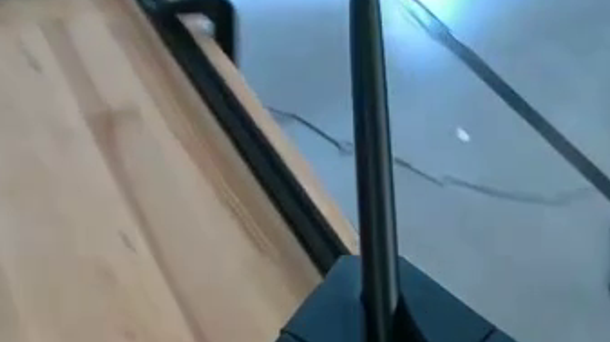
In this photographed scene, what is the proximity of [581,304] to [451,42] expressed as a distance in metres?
1.05

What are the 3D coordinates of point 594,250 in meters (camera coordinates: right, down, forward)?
(0.783, 0.215, 1.554)

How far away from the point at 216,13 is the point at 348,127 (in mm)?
1213

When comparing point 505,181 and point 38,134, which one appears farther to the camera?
point 505,181

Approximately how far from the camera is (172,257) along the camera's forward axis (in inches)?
15.94

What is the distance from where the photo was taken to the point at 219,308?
0.38m

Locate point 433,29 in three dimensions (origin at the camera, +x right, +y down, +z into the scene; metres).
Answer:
(0.472, -0.517, 2.136)

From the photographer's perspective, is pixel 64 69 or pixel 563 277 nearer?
pixel 64 69

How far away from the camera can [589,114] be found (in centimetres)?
192.8

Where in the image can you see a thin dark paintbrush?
(368, 122)

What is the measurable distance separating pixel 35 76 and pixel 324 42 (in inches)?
62.10

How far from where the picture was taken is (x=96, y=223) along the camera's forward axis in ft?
1.36

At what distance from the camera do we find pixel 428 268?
145.3 centimetres

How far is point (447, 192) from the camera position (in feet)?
5.32

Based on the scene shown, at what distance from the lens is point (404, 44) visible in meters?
2.05

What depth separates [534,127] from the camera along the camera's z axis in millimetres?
1849

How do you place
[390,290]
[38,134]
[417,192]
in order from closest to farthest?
[390,290] → [38,134] → [417,192]

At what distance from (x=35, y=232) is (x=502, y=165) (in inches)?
60.02
